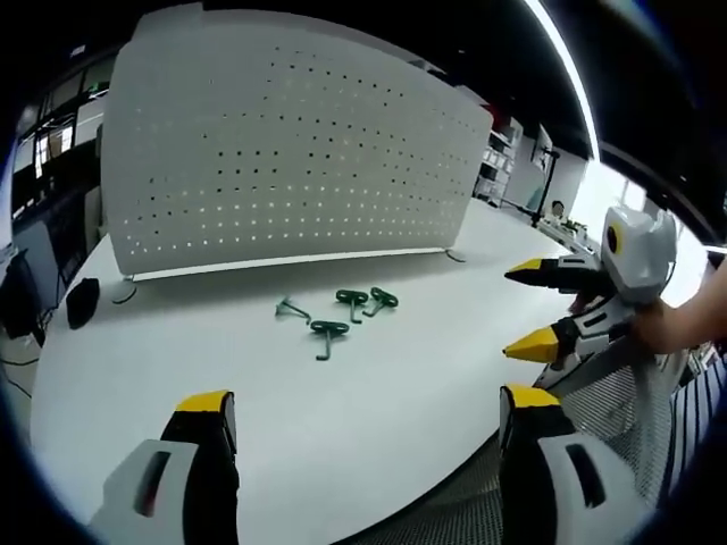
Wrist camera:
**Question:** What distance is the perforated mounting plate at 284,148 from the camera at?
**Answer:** 28.2 centimeters

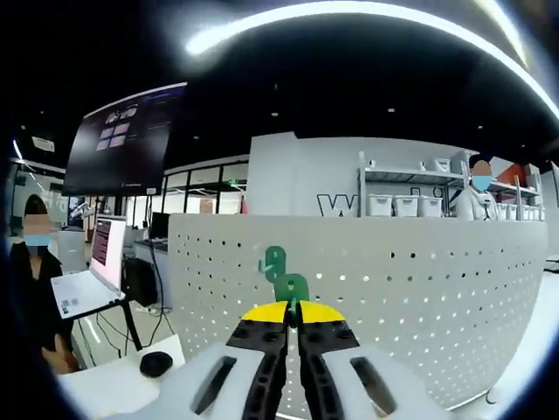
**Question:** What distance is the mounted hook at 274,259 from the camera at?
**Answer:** 20.9 centimeters

